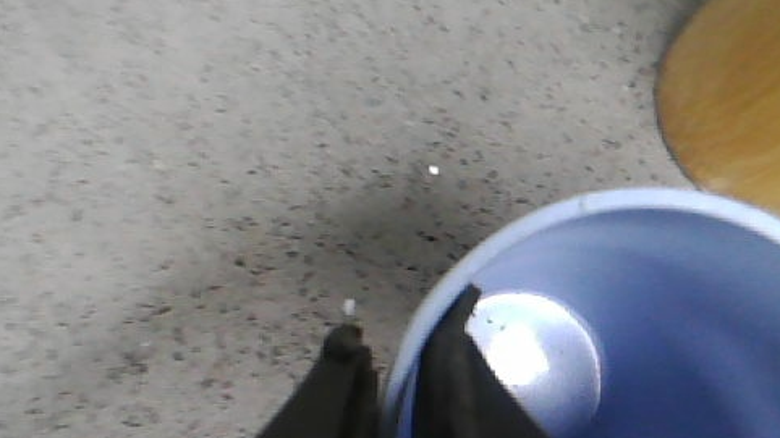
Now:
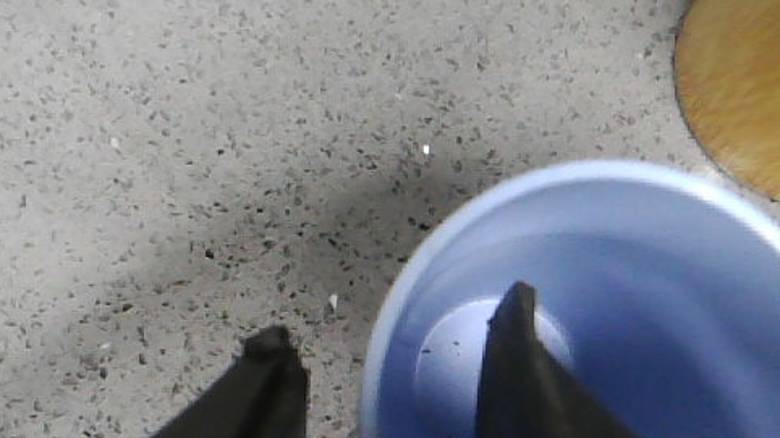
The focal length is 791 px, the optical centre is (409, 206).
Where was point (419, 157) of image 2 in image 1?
[428, 177]
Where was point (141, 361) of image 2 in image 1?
[177, 357]
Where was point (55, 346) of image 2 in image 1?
[101, 344]
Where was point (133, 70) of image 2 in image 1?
[176, 100]
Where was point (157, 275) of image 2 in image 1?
[194, 281]
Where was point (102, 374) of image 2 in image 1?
[142, 369]
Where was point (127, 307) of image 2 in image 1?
[166, 310]
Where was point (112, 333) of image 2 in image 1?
[153, 333]
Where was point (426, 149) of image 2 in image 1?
[434, 170]
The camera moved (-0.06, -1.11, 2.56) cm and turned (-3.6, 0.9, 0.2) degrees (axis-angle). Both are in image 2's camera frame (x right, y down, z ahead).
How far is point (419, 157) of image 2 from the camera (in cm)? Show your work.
Match in image 1: (428, 177)
Lens distortion: small
Without the rotation = (428, 177) rotated by (3.6, -0.9, -0.2) degrees = (415, 127)
Disparity in y = 127 − 157 = -30 px
Pixels from centre = 127 − 206 = -79 px
Depth = (focal length × move down − pixels from centre × move ahead) / disparity = (791 × (-1.11) − (-79) × 2.56) / (-30) = (-878.01 − (-202.24)) / (-30) = -675.77 / (-30) = 22.5 cm
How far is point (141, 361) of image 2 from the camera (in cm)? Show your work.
Match in image 1: (177, 357)
Lens distortion: small
Without the rotation = (177, 357) rotated by (3.6, -0.9, -0.2) degrees = (166, 307)
Disparity in y = 307 − 361 = -54 px
Pixels from centre = 307 − 206 = 101 px
Depth = (focal length × move down − pixels from centre × move ahead) / disparity = (791 × (-1.11) − 101 × 2.56) / (-54) = (-878.01 − 258.56) / (-54) = -1136.57 / (-54) = 21.0 cm
